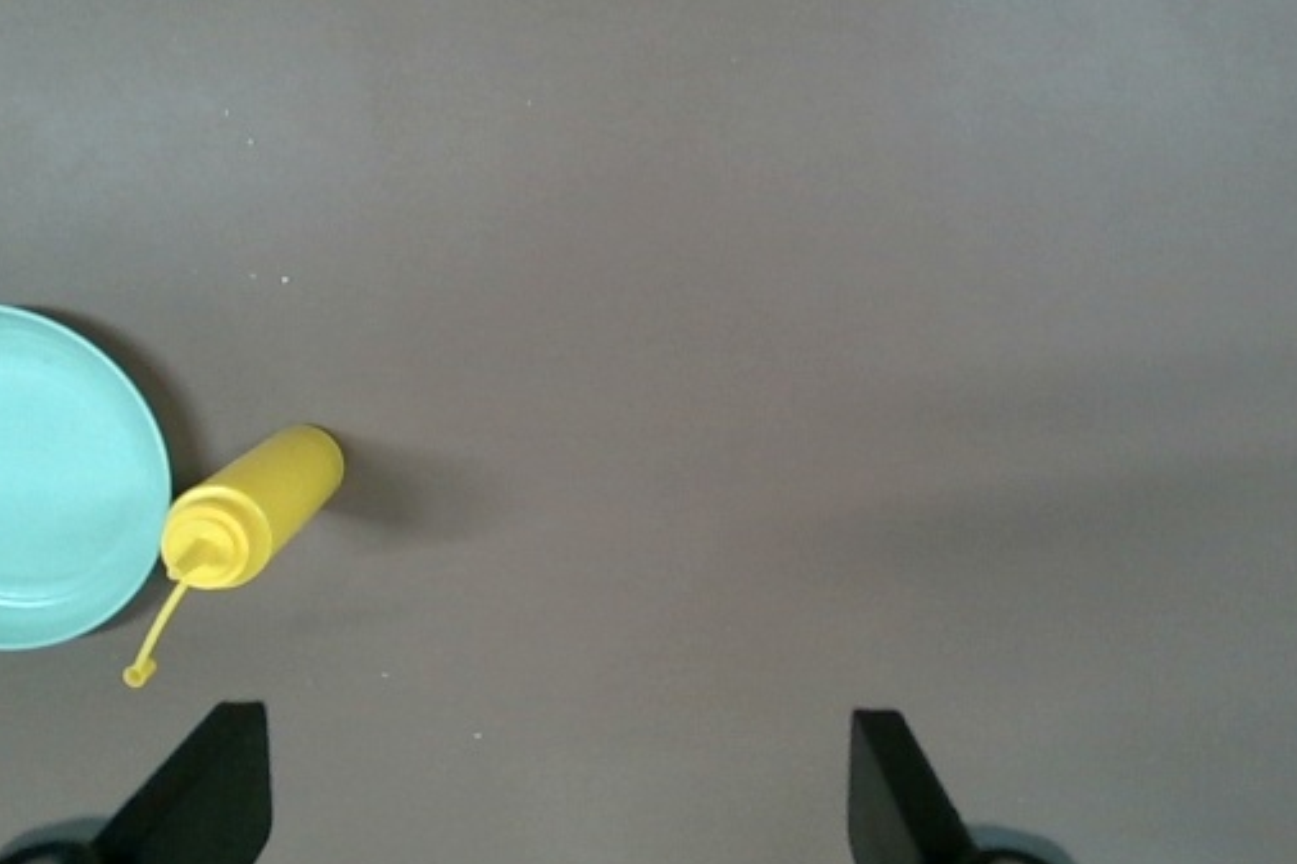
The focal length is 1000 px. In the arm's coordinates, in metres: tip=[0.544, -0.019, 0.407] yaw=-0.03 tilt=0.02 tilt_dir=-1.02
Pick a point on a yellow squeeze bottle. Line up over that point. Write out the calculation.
Yellow squeeze bottle: pixel (231, 521)
Going straight down, the gripper lands at: (601, 383)
Gap right in the picture ≈ -0.158 m
Gap up in the picture ≈ -0.037 m
Picture right, in the arm's axes = (cos(yaw), sin(yaw)) = (cos(-0.03), sin(-0.03)) = (1.000, -0.030)
Picture up, in the arm's axes = (-sin(yaw), cos(yaw)) = (0.030, 1.000)
Move = gap right · picture right + gap up · picture up = -0.158 · (1.000, -0.030) + (-0.037) · (0.030, 1.000) = (-0.159, -0.032) m
Goal = tip + move = (0.544, -0.019) + (-0.159, -0.032) = (0.385, -0.051) m
Length of the move = √((-0.159)² + (-0.032)²) = 0.162 m
Lined up before moving (within 0.02 m)? 0.162 ≥ 0.02, so no
